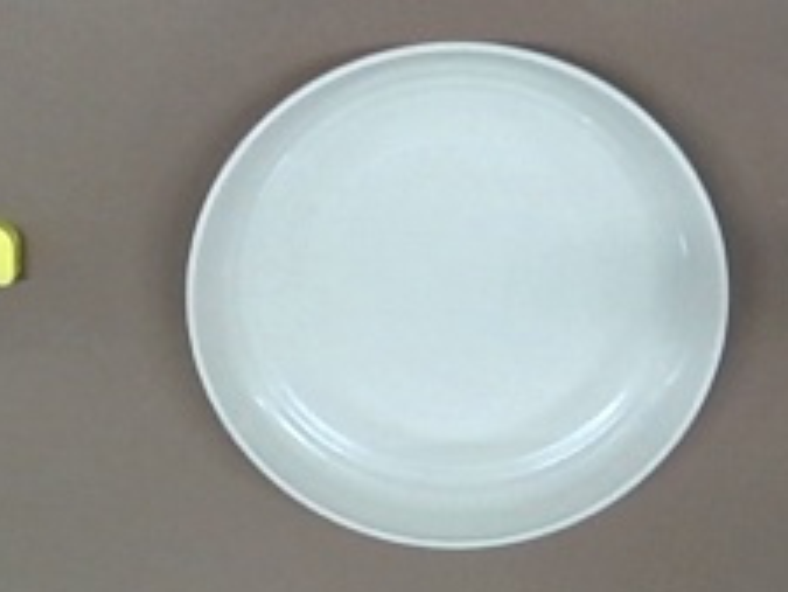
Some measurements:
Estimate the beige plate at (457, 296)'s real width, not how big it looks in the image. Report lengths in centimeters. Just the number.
19.8
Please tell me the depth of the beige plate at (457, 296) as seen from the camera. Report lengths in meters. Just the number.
0.516
